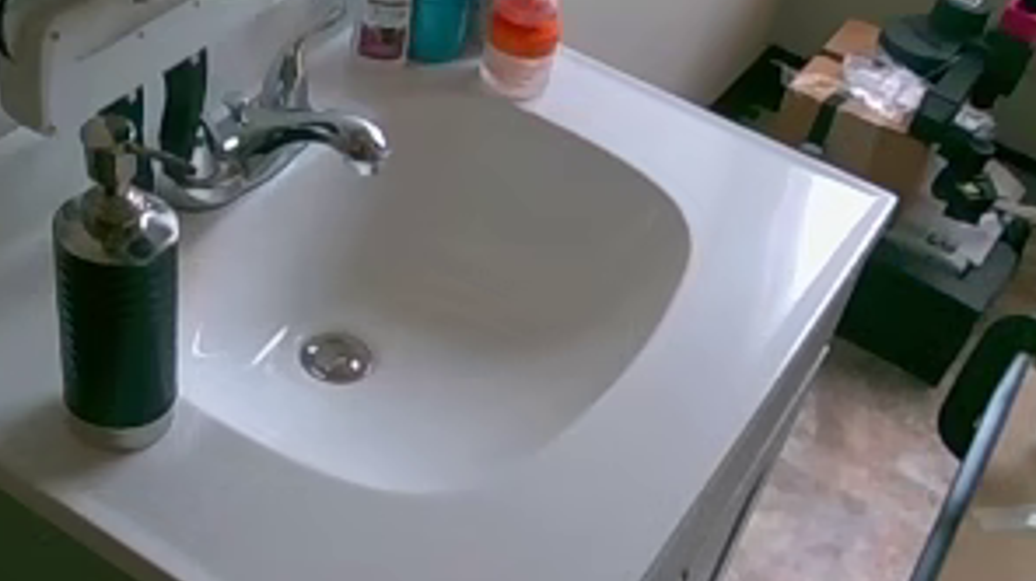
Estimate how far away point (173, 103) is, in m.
0.865
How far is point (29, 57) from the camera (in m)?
0.739
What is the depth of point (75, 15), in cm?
74.3
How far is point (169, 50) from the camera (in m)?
0.819
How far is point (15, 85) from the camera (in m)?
0.757
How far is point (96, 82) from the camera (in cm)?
78.3
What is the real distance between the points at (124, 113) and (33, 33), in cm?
11.2
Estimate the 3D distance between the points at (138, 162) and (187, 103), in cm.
4.8
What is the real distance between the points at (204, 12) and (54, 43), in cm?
11.4
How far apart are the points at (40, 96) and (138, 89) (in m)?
0.083
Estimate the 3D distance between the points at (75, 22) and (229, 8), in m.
0.123
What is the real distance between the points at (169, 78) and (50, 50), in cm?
12.0
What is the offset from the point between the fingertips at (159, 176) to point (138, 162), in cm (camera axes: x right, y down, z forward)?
-0.7, -0.5, -3.4
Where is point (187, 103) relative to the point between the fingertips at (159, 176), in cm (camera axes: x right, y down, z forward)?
2.4, -4.2, -3.5
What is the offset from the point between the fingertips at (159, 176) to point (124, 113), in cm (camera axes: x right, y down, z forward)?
-0.8, -3.1, -6.7
